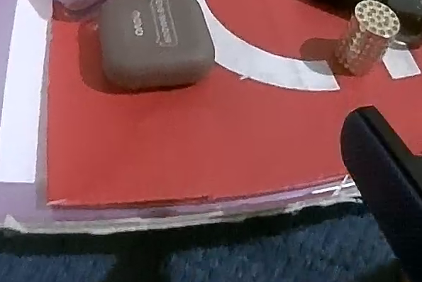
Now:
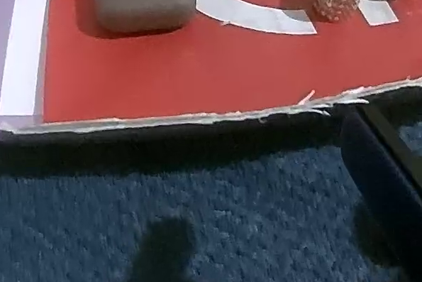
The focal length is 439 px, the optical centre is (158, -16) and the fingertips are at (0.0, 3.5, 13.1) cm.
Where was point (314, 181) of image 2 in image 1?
[333, 255]
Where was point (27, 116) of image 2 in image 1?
[28, 185]
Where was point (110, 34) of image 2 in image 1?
[118, 89]
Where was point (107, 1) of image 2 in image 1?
[116, 52]
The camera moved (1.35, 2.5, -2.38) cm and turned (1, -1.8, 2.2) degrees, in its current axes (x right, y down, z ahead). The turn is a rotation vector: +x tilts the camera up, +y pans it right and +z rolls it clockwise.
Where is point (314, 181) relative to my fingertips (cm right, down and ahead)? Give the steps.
Match in image 1: (333, 255)
Lens distortion: too large to triangulate
Depth by eye ≈ 15.8 cm
Right of the camera ≈ 6.4 cm
Down from the camera ≈ 8.0 cm
Offset = (right, down, depth) - fingertips = (6.4, 8.0, 15.8) - (0.0, 3.5, 13.1) = (6.4, 4.5, 2.7) cm
Between the fingers? no
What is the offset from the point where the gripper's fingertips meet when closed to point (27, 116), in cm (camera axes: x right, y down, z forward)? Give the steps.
Match in image 1: (28, 185)
Lens distortion: too large to triangulate
Depth by eye ≈ 17.6 cm
Right of the camera ≈ -5.6 cm
Down from the camera ≈ 5.7 cm
Offset = (right, down, depth) - fingertips = (-5.6, 5.7, 17.6) - (0.0, 3.5, 13.1) = (-5.6, 2.2, 4.5) cm
Between the fingers? no
